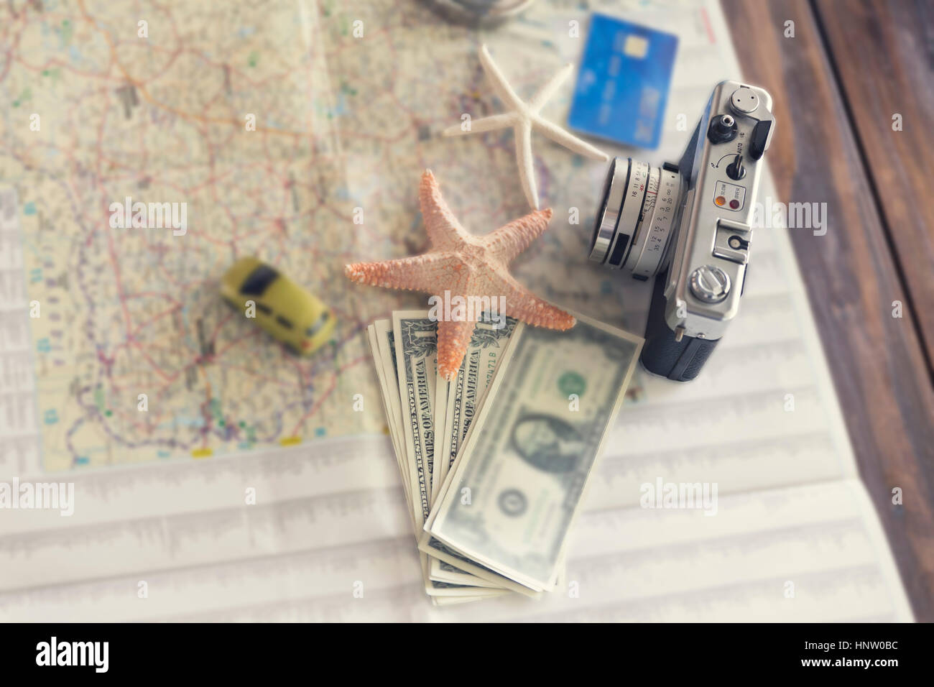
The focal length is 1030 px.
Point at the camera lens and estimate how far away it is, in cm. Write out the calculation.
Position in the image: (635, 217)
Opposite edges: (624, 268), (647, 162)
Size in pixels = sqrt((647 - 624)^2 + (268 - 162)^2) = 108 px
Real size ≈ 5.7 cm
Depth = focal length * real size / size in pixels = 1030 * 5.7 / 108 = 54.4 cm
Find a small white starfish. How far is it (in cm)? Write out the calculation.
Position in the image: (525, 123)
Opposite edges: (480, 47), (598, 159)
Size in pixels = sqrt((598 - 480)^2 + (159 - 47)^2) = 163 px
Real size ≈ 9.3 cm
Depth = focal length * real size / size in pixels = 1030 * 9.3 / 163 = 58.8 cm
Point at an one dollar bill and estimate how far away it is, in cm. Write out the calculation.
Position in the image: (532, 451)
Opposite edges: (473, 571), (596, 323)
Size in pixels = sqrt((596 - 473)^2 + (571 - 323)^2) = 277 px
Real size ≈ 15.3 cm
Depth = focal length * real size / size in pixels = 1030 * 15.3 / 277 = 56.9 cm
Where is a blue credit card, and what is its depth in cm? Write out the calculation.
Position in the image: (623, 83)
Opposite edges: (616, 141), (631, 24)
Size in pixels = sqrt((631 - 616)^2 + (141 - 24)^2) = 118 px
Real size ≈ 7.1 cm
Depth = focal length * real size / size in pixels = 1030 * 7.1 / 118 = 62.0 cm
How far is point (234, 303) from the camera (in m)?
0.570
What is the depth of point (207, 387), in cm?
56.8
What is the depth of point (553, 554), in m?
0.552
